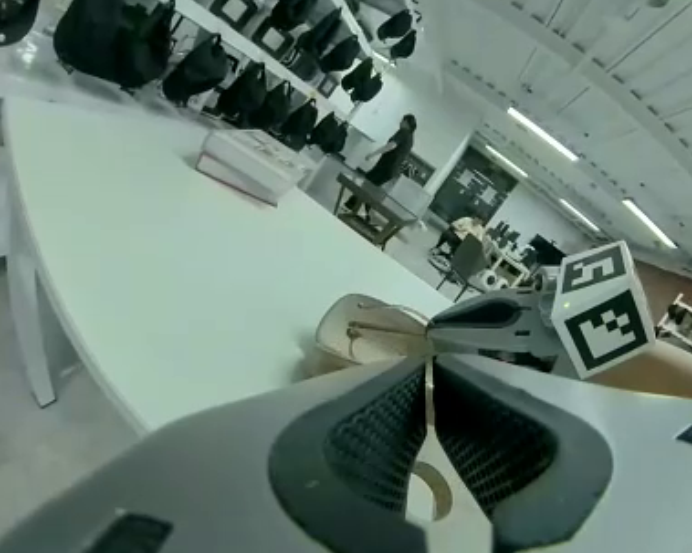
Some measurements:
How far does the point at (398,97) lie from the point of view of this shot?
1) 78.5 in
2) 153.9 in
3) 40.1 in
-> 2
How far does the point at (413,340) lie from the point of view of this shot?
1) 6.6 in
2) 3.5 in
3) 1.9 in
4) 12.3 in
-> 4
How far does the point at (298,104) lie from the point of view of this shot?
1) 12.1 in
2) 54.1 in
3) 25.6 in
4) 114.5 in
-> 2
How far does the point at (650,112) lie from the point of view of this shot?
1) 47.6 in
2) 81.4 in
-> 1
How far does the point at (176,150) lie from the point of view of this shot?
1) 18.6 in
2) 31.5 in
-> 1
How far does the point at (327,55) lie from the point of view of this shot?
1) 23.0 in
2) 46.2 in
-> 2
